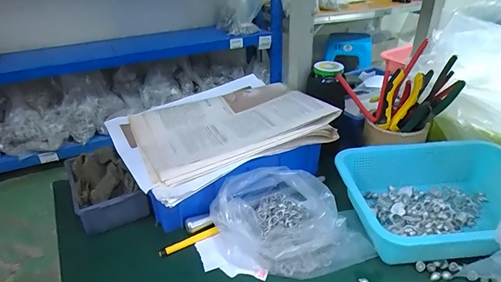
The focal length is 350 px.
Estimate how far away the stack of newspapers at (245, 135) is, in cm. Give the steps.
Edge pixels: (142, 159), (340, 109)
Physical size ≈ 32.6 cm
Size in pixels = √((340 - 142)² + (159 - 109)²) = 204 px
Distance from the camera = focal length × physical size / size in pixels = 350 × 32.6 / 204 = 55.9 cm
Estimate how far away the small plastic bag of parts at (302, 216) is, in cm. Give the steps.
Edge pixels: (213, 222), (358, 223)
Physical size ≈ 19.3 cm
Size in pixels = √((358 - 213)² + (223 - 222)²) = 145 px
Distance from the camera = focal length × physical size / size in pixels = 350 × 19.3 / 145 = 46.6 cm
